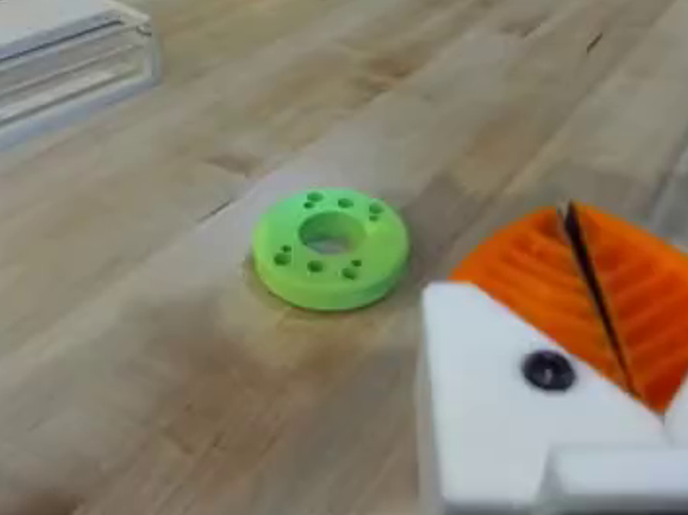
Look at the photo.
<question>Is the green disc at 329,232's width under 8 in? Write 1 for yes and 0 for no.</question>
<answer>1</answer>
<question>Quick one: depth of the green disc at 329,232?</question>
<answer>The green disc at 329,232 sits about 16.5 in away.</answer>
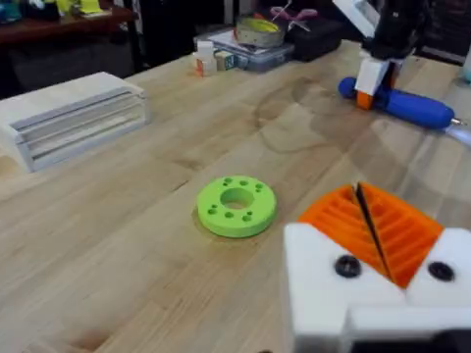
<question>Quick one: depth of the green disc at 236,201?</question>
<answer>The green disc at 236,201 sits about 16.4 in away.</answer>
